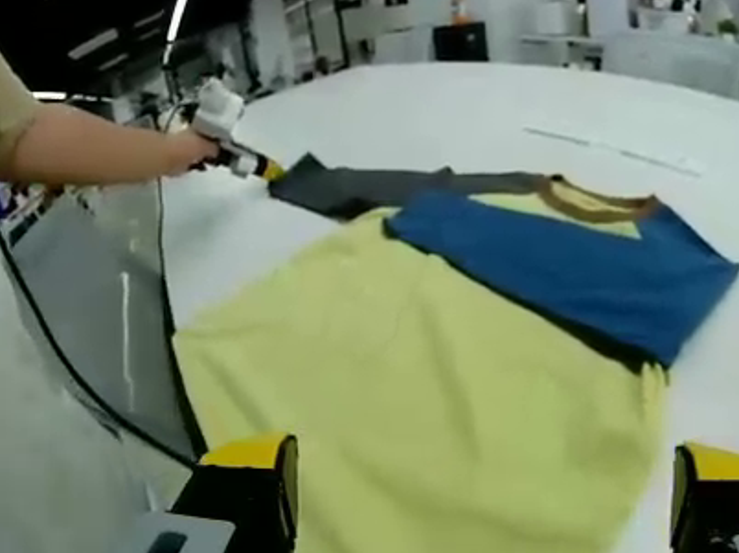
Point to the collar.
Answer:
[603, 201]

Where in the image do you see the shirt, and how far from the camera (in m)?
(456, 381), 0.225 m

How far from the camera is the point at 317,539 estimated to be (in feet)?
0.561

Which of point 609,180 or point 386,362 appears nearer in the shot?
point 386,362

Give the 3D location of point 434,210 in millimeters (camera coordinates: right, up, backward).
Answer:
(66, 68, -390)

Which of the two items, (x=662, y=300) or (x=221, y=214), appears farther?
(x=221, y=214)

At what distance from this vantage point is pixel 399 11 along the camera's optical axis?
3.044 metres

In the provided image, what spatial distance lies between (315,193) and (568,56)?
9.585 feet

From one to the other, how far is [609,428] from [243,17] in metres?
6.101

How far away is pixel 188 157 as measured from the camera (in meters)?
0.502

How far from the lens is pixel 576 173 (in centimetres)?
40.5

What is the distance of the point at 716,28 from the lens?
259.5cm

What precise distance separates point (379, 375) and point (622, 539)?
0.175 m

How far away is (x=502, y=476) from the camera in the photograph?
0.556 ft

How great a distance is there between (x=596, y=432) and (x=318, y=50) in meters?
5.799

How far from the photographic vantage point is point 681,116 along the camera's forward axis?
0.502m

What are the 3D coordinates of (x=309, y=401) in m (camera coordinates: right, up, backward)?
(-0.042, -0.082, -0.249)

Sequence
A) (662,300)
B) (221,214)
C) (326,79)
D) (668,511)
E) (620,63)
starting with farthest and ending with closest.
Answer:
(326,79)
(620,63)
(221,214)
(662,300)
(668,511)

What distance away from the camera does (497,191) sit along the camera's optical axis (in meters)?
0.395
